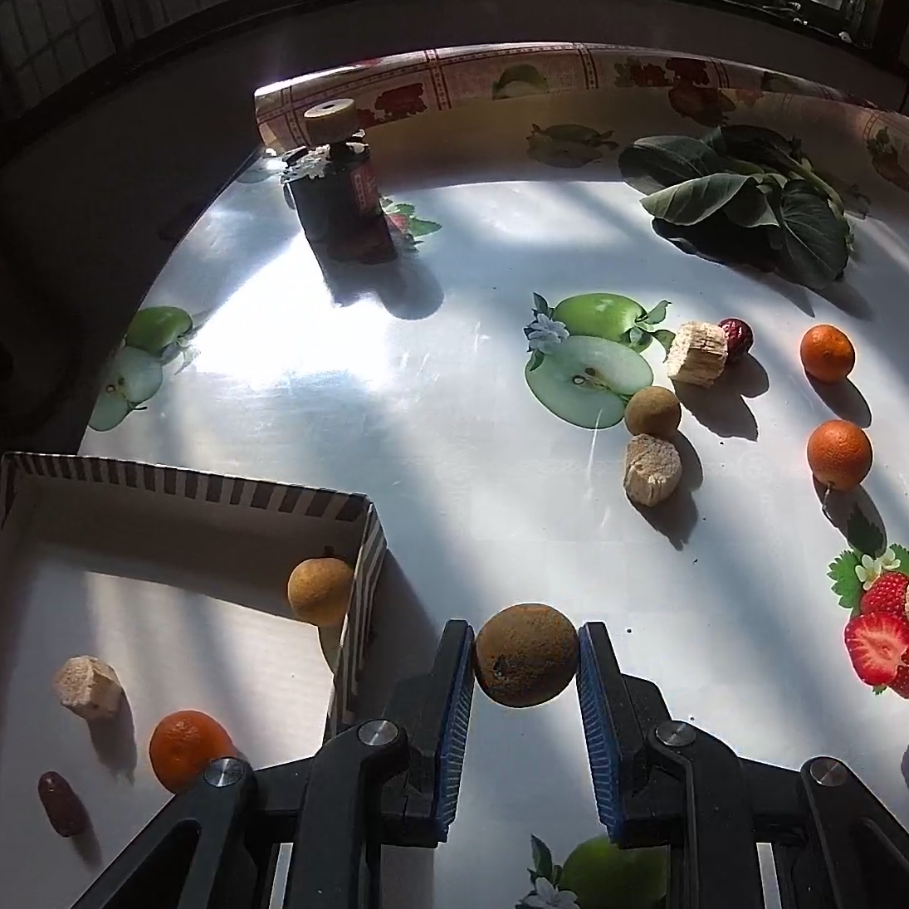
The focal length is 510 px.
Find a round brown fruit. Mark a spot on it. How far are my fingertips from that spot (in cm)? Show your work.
Where the fingertips would meet: pixel (521, 650), depth ≈ 13.1 cm
Round brown fruit: pixel (526, 651), depth ≈ 11.2 cm
Ahead = object depth - fingertip depth = 11.2 - 13.1 = -1.9 cm
Right of the fingertips ≈ 0.1 cm
Down from the fingertips ≈ -0.5 cm
Straight-line distance = √(ahead² + right² + down²) = √((-1.9)² + 0.1² + (-0.5)²) = 2.0 cm
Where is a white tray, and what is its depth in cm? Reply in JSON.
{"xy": [157, 572], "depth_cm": 18.3}
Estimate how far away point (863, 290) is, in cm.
27.9
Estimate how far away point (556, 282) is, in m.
0.266
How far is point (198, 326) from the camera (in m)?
0.252
